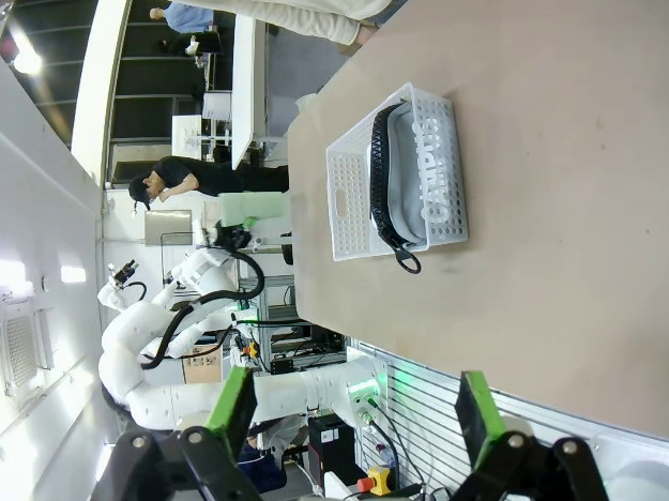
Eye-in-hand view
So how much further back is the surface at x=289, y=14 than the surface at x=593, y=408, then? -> 40.2 centimeters
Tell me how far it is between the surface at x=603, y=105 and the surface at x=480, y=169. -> 18.9 centimeters
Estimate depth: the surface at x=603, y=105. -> 27.3 centimeters
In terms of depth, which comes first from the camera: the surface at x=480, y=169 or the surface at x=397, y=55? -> The surface at x=480, y=169
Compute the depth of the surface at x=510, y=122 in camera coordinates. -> 39.1 centimeters
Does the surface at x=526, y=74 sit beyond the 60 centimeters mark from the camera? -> No
